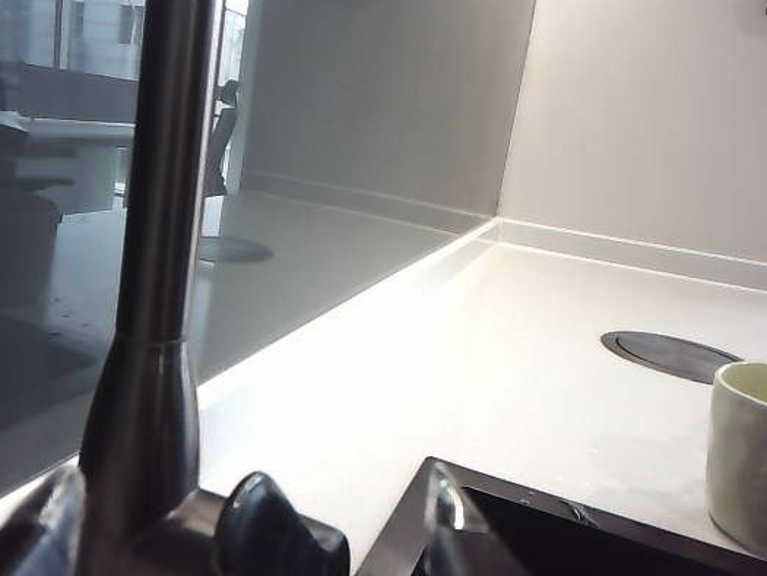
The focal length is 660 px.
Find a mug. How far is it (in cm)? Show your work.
Location: (738, 470)
Endpoints: (739, 363), (739, 541)
Span in the image = 541 - 363 = 178 px
Actual span ≈ 11.4 cm
Distance = focal length × actual span / span in the image = 660 × 11.4 / 178 = 42.3 cm
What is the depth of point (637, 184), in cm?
123.2
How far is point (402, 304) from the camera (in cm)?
75.5
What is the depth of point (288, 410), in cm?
50.3
